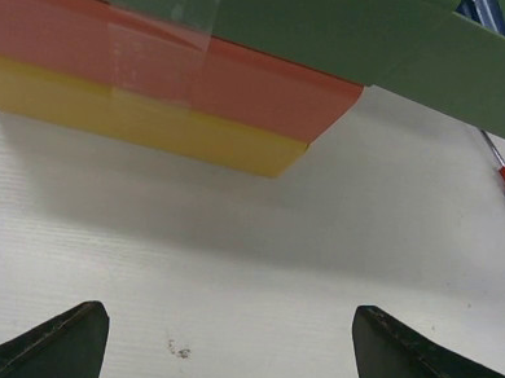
Do you need to move left to be aligned with the yellow bottom drawer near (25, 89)? Yes or no?
Yes.
what depth is the yellow bottom drawer at
28.6 cm.
